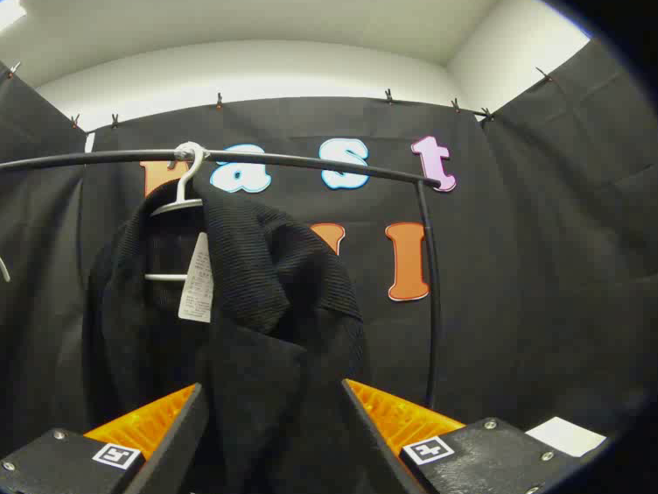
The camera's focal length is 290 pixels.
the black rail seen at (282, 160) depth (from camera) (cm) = 40.3
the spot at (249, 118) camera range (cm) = 114.1
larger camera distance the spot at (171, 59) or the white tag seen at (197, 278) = spot at (171, 59)
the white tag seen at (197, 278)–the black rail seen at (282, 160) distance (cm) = 23.7
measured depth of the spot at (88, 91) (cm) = 103.9
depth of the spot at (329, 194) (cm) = 108.9
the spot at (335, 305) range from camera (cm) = 23.6
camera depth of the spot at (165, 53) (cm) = 120.8
